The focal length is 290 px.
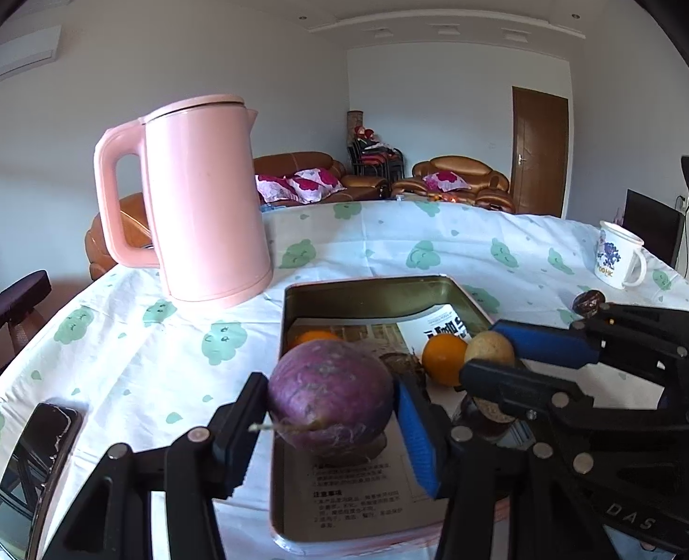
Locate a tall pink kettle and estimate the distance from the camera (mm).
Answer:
[205, 205], 260 mm

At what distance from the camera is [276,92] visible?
112.50 inches

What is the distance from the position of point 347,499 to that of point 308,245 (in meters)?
0.339

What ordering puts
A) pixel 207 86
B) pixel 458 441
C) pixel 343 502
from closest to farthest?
pixel 458 441
pixel 343 502
pixel 207 86

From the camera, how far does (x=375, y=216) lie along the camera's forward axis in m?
0.437

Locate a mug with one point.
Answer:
(617, 262)

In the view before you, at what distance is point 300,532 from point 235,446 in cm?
8.0

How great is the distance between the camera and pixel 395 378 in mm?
110

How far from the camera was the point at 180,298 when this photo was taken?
290mm

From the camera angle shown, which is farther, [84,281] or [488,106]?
[488,106]

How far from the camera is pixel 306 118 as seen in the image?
11.154ft

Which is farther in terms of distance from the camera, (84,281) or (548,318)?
(84,281)

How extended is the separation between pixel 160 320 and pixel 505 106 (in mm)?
4590

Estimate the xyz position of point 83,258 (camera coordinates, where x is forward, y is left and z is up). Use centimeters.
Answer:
(149.2, 194.3, 21.9)

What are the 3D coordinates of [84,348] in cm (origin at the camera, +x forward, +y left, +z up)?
(20.9, 28.0, -6.7)

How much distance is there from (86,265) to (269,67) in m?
2.853

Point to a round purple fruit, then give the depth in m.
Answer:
[330, 396], 0.089 m

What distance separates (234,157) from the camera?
26.5 centimetres

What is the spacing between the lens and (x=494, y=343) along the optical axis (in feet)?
0.381

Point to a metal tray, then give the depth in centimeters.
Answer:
(375, 288), 25.3 centimeters

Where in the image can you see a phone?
(31, 483)

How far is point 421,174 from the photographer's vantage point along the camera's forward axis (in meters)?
3.701
